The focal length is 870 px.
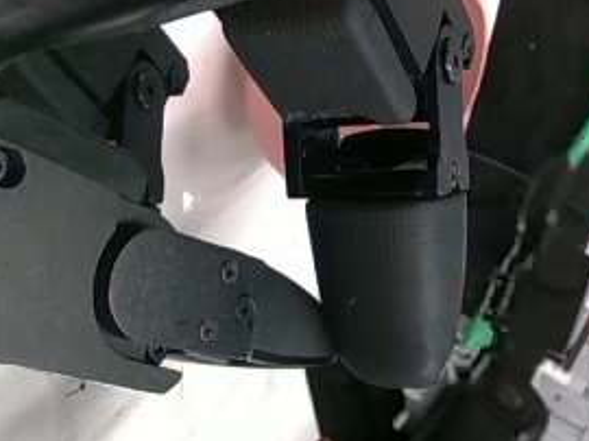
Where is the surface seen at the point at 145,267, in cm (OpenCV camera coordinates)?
(-1.9, 0.6, 11.6)

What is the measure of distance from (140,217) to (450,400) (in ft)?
0.67

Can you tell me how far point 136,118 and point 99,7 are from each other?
5.7 centimetres

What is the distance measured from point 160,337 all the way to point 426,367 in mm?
54

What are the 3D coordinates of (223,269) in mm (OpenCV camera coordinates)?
(-10, 7, 129)

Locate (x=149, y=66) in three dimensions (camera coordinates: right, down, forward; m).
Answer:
(-0.022, -0.023, 0.131)

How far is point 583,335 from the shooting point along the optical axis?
1143mm

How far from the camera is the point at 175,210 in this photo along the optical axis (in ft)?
1.29

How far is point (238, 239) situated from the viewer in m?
0.47

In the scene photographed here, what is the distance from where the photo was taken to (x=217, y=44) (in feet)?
1.17

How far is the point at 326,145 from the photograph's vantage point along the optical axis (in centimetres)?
14.1

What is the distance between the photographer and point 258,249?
498 mm

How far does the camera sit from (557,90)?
3.077ft

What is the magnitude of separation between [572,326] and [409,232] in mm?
178

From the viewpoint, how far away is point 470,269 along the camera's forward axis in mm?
1141

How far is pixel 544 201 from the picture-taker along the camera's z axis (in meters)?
0.31
